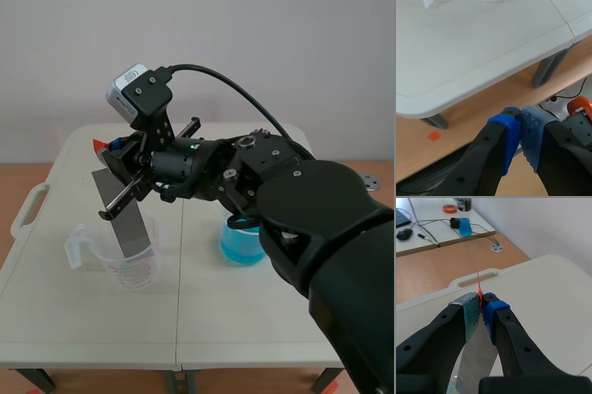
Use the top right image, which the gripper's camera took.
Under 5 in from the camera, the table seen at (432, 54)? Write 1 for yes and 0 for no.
0
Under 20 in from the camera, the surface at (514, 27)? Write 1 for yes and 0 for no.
1
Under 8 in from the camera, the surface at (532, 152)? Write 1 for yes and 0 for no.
1
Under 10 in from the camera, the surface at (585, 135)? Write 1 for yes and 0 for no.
0
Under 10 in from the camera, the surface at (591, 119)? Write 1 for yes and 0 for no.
0
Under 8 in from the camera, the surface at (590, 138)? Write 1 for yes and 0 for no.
0
